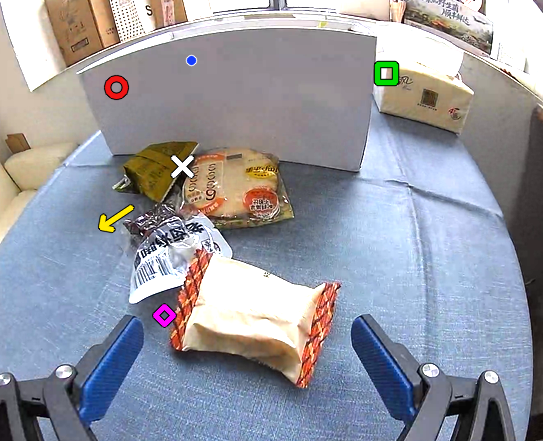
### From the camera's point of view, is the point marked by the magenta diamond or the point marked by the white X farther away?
point marked by the white X

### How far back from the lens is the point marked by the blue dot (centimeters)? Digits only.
16.3

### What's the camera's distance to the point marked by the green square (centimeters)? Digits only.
26.0

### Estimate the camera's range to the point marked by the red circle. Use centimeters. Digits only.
18.7

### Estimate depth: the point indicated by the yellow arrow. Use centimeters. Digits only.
18.2

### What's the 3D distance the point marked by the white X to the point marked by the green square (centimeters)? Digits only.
27.4

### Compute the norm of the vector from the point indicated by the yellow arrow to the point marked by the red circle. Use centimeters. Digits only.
14.0

